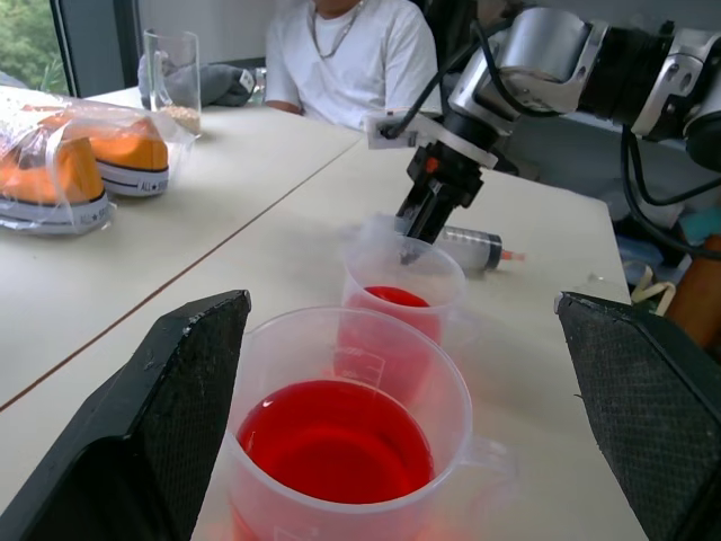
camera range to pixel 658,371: 67 mm
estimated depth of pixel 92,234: 389 mm
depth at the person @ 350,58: 937 mm
